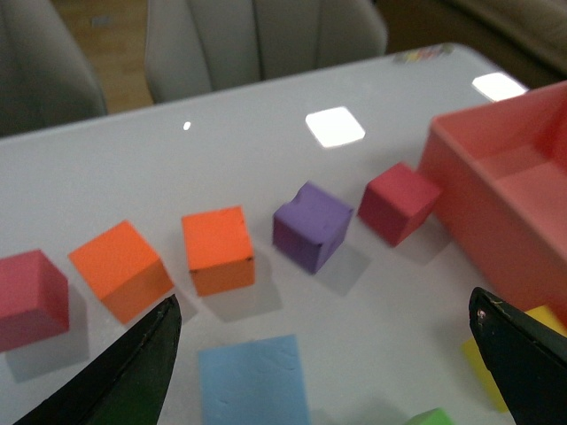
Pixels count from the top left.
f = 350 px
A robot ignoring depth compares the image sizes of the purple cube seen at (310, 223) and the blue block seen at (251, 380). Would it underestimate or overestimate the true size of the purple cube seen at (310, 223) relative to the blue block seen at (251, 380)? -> underestimate
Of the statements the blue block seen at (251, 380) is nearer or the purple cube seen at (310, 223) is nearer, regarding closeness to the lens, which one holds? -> the blue block is nearer
